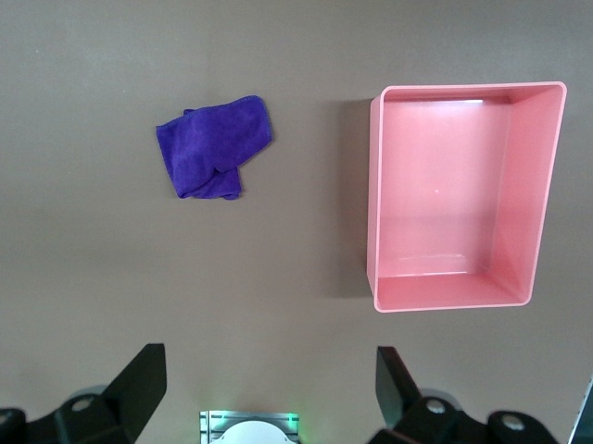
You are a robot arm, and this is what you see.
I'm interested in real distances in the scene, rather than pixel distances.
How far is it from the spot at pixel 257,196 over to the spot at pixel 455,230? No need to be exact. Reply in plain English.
Straight-line distance, the spot at pixel 257,196 to the spot at pixel 455,230: 13 inches.
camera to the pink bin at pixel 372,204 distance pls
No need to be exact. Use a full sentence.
Measured from the camera, the pink bin at pixel 372,204 is 21 inches away.
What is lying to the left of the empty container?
A folded purple cloth is lying to the left of the container.
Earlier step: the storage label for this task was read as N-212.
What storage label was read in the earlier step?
The storage label was read as N-212.
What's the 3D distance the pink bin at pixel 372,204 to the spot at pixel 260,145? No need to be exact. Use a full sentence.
The spot at pixel 260,145 lies at a distance from the pink bin at pixel 372,204 of about 8 inches.
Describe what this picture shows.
A crumpled purple cloth and an empty pink rectangular bin sit on a plain grey surface, with black gripper parts along the bottom edge.
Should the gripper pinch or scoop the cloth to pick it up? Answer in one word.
Pinch
